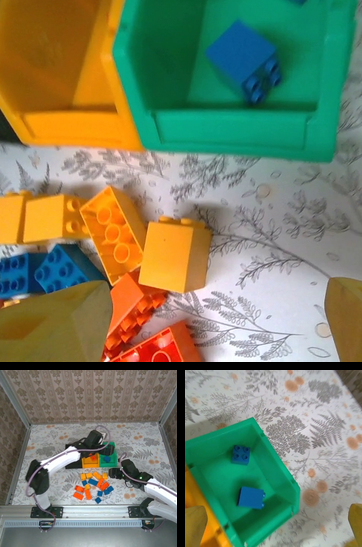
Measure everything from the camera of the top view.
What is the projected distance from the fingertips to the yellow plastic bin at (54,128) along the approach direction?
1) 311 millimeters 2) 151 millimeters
2
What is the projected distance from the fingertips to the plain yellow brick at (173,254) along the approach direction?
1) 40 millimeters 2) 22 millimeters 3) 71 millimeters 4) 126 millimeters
3
